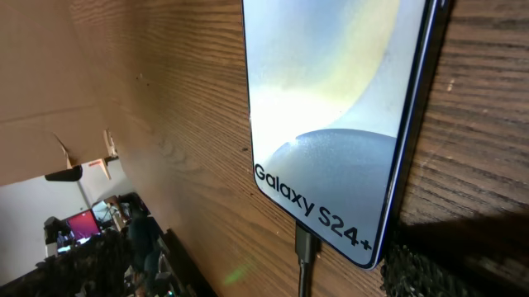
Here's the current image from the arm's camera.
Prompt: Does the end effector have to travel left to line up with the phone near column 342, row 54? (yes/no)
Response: no

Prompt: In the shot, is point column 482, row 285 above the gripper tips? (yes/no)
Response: No.

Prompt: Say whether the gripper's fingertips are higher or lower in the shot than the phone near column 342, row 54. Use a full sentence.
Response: In the shot, the gripper's fingertips appear lower than the phone near column 342, row 54.

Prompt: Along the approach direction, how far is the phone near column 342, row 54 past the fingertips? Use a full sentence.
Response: In the pointing direction, the distance still to close between the jaws and the phone near column 342, row 54 is 1.3cm.

